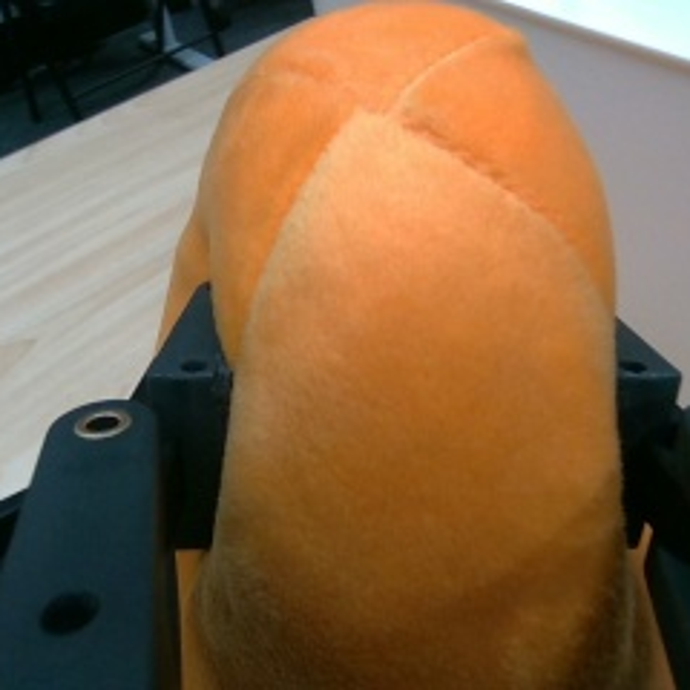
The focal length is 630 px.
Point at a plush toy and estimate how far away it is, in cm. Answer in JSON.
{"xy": [412, 564], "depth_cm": 6.9}
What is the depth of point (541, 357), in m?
0.071
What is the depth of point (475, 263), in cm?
7.0
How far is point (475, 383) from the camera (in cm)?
7.0
